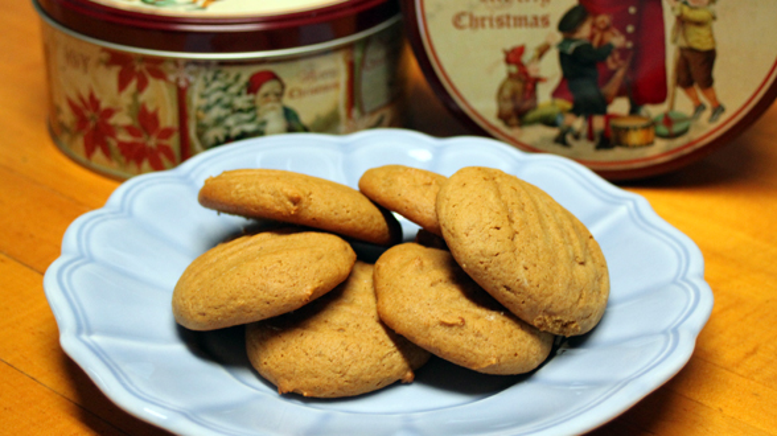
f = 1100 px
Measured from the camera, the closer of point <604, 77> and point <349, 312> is point <349, 312>.
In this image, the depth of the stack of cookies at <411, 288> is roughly 13.4 in.
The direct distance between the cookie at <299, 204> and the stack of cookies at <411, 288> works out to 1.8 in.
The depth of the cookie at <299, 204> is 13.7 in.
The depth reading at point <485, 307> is 13.5 in.
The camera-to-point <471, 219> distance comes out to 13.2 in.
